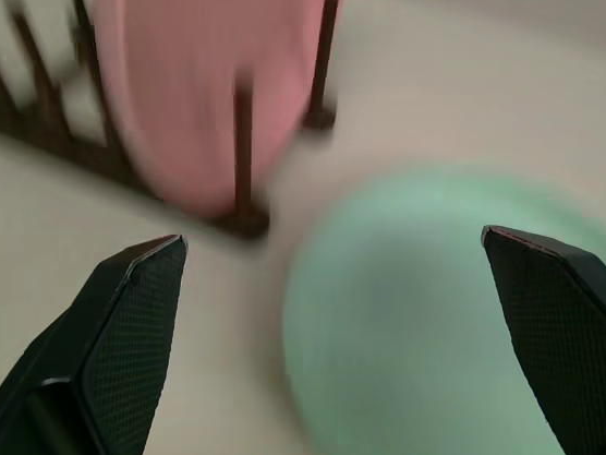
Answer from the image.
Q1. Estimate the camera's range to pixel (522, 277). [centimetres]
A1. 8.7 centimetres

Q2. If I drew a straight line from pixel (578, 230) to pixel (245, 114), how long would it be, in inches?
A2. 8.1 inches

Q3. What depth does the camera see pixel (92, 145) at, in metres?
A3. 0.253 metres

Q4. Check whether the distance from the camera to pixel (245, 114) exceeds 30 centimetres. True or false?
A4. false

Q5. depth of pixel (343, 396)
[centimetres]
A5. 19.1 centimetres

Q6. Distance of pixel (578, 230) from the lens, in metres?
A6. 0.253 metres

